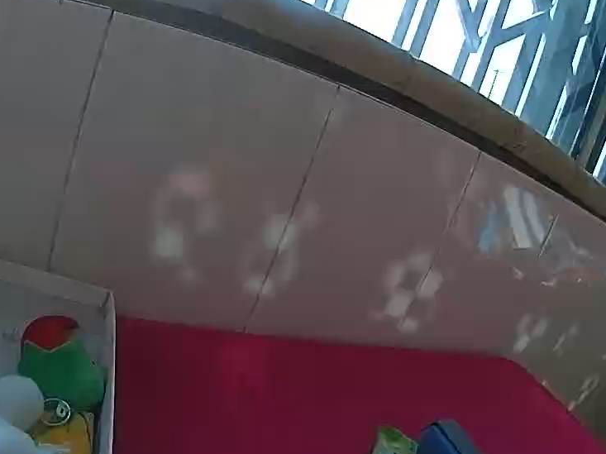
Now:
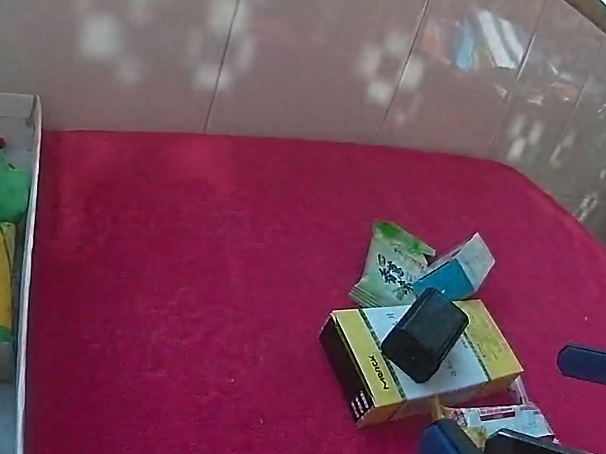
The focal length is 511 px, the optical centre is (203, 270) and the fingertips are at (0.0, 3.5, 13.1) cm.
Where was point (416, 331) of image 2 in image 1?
out of view
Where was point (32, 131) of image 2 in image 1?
[105, 321]
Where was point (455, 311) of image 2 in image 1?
out of view
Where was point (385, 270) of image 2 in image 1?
out of view
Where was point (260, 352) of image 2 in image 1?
out of view
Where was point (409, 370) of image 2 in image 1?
out of view
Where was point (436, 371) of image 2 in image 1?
out of view
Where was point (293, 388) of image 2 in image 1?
out of view
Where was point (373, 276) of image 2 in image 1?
out of view
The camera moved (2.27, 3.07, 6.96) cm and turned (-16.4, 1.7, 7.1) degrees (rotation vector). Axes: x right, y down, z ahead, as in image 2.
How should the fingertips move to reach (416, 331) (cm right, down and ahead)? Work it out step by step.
Match in image 1: out of view, so can't triangulate
Depth: about 22.1 cm
Right of the camera: about 9.9 cm
Down from the camera: about 2.8 cm
Offset = (right, down, depth) - fingertips = (9.9, 2.8, 22.1) - (0.0, 3.5, 13.1) = (9.9, -0.7, 9.0) cm
Between the fingers? no
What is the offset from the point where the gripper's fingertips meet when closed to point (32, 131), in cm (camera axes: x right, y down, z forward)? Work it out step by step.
Match in image 1: (105, 321)
Lens distortion: too large to triangulate
Depth: about 31.9 cm
Right of the camera: about -11.4 cm
Down from the camera: about -9.3 cm
Offset = (right, down, depth) - fingertips = (-11.4, -9.3, 31.9) - (0.0, 3.5, 13.1) = (-11.4, -12.8, 18.8) cm
Between the fingers? no
